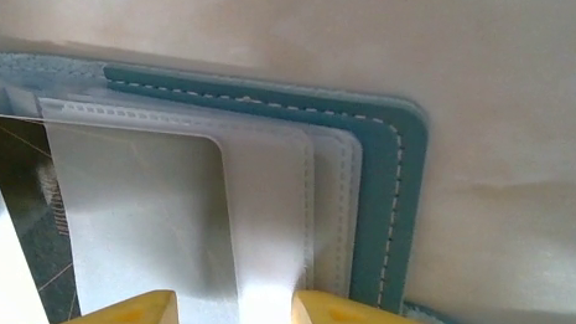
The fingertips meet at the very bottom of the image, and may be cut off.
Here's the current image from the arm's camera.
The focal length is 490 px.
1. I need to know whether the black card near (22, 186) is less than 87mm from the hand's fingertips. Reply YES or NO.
YES.
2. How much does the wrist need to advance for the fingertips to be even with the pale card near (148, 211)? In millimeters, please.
12
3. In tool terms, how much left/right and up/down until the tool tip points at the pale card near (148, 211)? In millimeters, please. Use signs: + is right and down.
[-18, -15]
